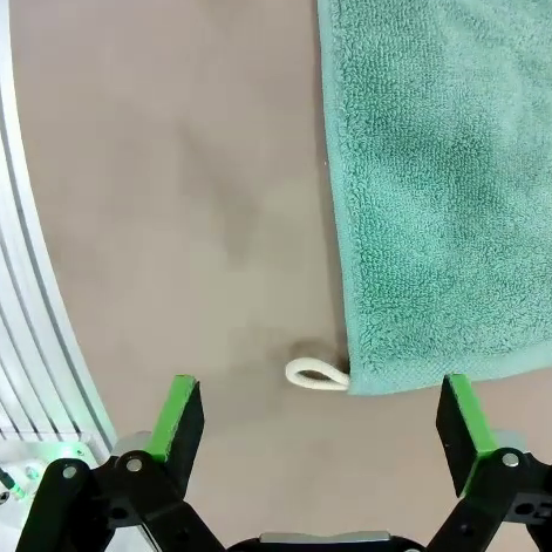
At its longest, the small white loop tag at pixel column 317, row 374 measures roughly 3.2 centimetres.
